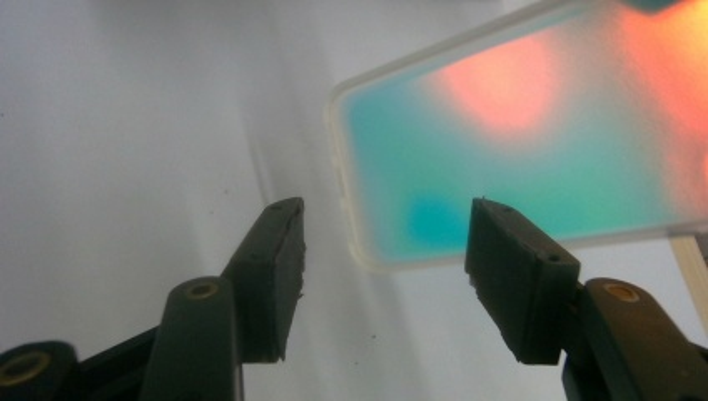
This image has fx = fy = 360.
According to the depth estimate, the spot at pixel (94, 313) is 14 centimetres from the camera.
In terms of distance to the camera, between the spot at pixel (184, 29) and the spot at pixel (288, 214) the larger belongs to the spot at pixel (184, 29).
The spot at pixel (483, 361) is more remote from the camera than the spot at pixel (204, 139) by 4 centimetres.
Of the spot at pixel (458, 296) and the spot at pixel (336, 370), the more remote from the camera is the spot at pixel (458, 296).
